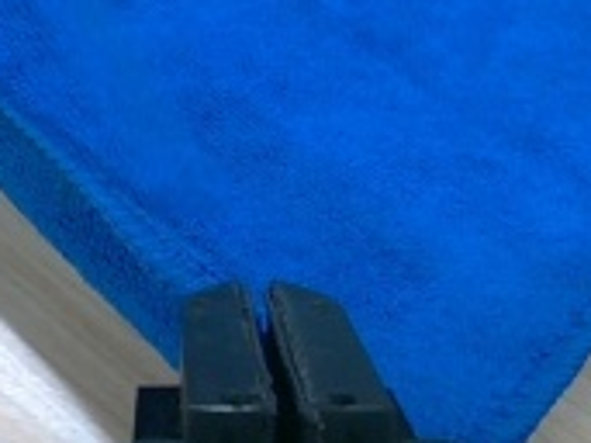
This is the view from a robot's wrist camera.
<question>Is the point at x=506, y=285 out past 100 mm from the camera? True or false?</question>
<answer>True.</answer>
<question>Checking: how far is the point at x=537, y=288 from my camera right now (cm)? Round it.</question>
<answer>18 cm.</answer>
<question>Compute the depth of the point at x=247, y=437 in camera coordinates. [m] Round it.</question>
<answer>0.07 m.</answer>
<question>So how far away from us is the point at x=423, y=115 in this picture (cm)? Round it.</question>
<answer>21 cm.</answer>
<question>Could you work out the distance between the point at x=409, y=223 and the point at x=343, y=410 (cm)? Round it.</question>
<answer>11 cm.</answer>
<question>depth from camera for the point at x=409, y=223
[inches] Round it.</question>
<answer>7 in.</answer>
